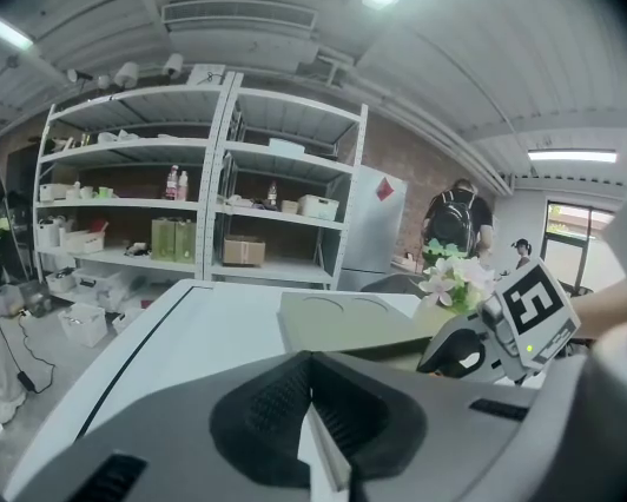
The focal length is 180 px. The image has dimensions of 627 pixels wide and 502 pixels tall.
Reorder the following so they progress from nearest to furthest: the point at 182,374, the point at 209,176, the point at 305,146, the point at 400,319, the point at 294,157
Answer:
the point at 182,374 < the point at 400,319 < the point at 209,176 < the point at 294,157 < the point at 305,146

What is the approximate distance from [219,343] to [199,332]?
4.5 centimetres

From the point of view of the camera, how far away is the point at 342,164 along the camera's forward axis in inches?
47.68

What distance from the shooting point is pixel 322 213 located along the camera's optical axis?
1245 mm

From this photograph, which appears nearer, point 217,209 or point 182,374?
point 182,374

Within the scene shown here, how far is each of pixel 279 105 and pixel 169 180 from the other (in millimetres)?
952

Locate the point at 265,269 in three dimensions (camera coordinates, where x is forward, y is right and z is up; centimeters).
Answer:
(127.1, -35.1, -13.2)

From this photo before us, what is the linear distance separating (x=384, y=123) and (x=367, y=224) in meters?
1.57

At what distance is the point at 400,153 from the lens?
206.3 centimetres

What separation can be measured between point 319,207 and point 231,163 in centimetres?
99.3

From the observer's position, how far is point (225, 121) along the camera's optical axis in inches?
37.94

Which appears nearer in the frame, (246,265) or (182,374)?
(182,374)

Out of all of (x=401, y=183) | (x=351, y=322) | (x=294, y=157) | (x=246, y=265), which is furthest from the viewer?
(x=401, y=183)

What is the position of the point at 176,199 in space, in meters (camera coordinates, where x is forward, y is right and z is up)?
(1.016, -0.933, 0.372)

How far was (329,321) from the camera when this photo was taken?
269mm

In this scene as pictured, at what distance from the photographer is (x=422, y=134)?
6.556 ft

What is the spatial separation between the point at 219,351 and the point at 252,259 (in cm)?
103.2

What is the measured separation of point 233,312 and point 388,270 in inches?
59.73

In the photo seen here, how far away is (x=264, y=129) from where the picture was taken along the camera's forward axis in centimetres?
153.3

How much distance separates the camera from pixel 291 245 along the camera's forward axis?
1863mm

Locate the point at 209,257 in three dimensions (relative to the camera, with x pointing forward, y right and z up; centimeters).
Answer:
(108.6, -70.1, -3.5)

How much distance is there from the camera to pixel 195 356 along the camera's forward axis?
0.617ft
